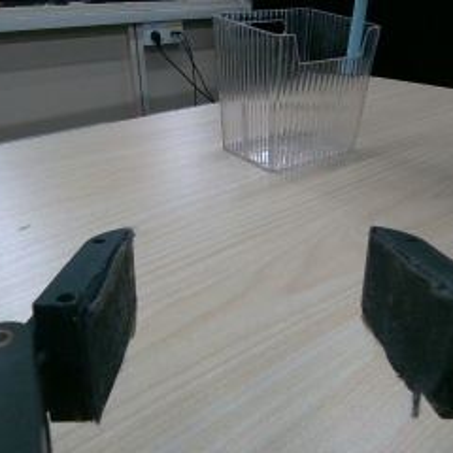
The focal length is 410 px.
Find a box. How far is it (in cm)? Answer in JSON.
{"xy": [291, 89], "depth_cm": 30.4}
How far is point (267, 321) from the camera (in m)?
0.188
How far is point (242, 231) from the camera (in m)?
0.258
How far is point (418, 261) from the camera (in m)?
0.082
